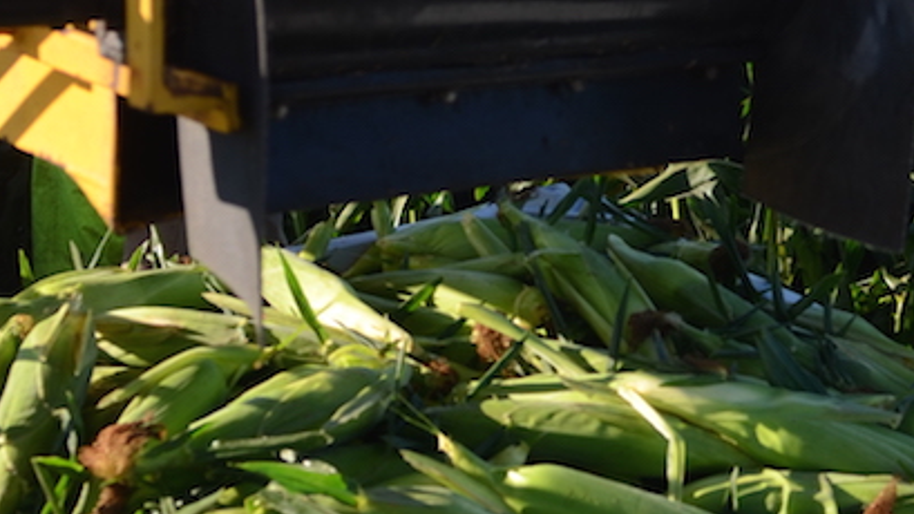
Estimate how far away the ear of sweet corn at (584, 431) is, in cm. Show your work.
Endpoints: (440, 410), (735, 458)
Real size ≈ 30.3 cm
Size in the image = √((735 - 440)² + (458 - 410)²) = 299 px
Focal length ≈ 1790 px
Depth = focal length × real size / size in the image = 1790 × 30.3 / 299 = 181.4 cm
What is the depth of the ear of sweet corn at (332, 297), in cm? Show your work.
Endpoints: (264, 302), (405, 331)
Real size ≈ 15.9 cm
Size in the image = √((405 - 264)² + (331 - 302)²) = 144 px
Depth = focal length × real size / size in the image = 1790 × 15.9 / 144 = 197.6 cm
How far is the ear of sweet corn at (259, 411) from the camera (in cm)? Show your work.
Endpoints: (142, 479), (407, 359)
Real size ≈ 27.5 cm
Size in the image = √((407 - 142)² + (479 - 359)²) = 291 px
Depth = focal length × real size / size in the image = 1790 × 27.5 / 291 = 169.2 cm
